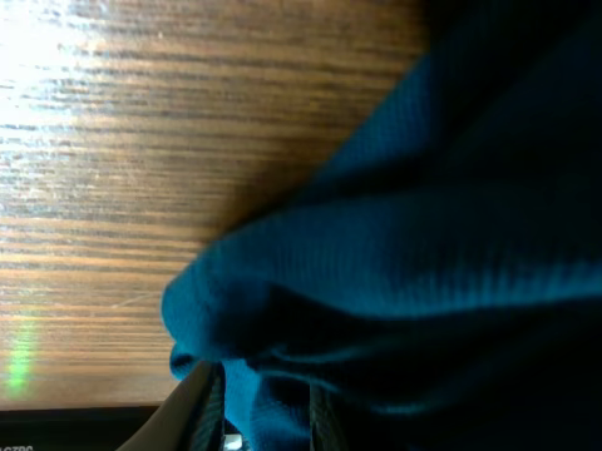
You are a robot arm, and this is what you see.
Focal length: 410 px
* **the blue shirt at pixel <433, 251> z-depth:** 69 mm
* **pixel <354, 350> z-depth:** 92 mm
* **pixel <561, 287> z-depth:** 68 mm
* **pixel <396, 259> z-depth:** 70 mm
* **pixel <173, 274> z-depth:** 98 mm
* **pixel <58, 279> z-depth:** 95 mm
